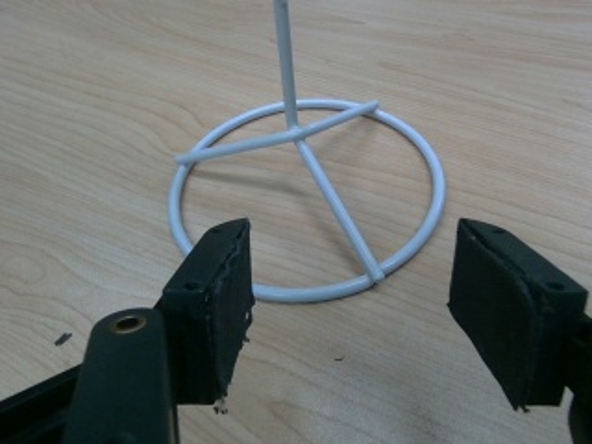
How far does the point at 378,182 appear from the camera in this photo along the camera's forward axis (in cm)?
20.1

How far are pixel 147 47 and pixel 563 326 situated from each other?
1.115 ft

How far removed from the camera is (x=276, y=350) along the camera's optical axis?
151 mm

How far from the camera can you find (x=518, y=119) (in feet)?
0.73

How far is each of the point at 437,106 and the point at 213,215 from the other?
0.15m

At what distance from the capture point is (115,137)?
248 millimetres

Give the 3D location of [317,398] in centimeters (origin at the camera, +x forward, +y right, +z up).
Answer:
(13.8, 0.8, -6.1)

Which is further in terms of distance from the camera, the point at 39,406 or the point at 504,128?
the point at 504,128

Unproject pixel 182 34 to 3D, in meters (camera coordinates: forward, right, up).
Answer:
(0.330, -0.092, 0.153)

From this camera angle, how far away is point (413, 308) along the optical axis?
156 mm

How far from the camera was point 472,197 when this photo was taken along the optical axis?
18.8cm

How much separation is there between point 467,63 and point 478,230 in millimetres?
215

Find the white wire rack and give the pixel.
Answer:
(337, 208)

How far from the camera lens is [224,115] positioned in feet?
0.82

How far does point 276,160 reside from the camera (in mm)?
219

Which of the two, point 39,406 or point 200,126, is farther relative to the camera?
point 200,126

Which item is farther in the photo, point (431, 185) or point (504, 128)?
point (504, 128)

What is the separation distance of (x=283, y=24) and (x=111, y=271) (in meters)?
0.13
